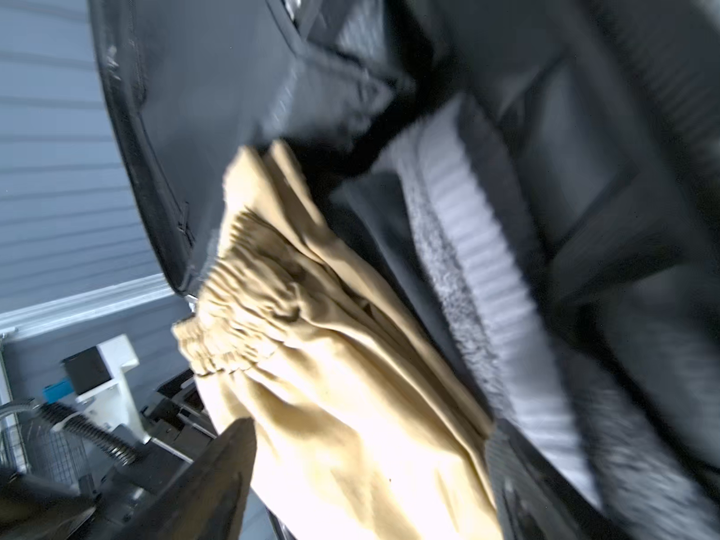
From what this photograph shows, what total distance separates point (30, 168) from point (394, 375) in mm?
623

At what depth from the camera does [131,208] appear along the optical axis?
618mm

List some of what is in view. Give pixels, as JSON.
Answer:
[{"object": "grey-and-white ribbed garment", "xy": [470, 261]}]

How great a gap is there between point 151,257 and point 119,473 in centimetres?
64.3

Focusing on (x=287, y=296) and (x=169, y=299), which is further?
(x=169, y=299)

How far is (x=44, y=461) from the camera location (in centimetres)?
63.9

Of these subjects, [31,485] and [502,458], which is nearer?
[502,458]

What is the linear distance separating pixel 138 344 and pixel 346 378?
2.932 ft

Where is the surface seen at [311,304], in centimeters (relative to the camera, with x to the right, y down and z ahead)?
(-2.1, 1.4, 13.2)

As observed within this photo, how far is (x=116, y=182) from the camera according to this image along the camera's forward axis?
0.553 m

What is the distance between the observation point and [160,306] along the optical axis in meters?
0.872

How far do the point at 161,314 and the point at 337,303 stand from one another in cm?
91.7

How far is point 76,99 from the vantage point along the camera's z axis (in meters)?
0.412

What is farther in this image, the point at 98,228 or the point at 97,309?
the point at 97,309

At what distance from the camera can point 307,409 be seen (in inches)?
6.18

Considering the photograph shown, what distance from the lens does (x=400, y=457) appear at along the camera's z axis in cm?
12.9

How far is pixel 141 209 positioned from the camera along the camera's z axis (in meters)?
0.337

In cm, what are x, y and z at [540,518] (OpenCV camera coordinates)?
(4.0, 5.1, 6.6)
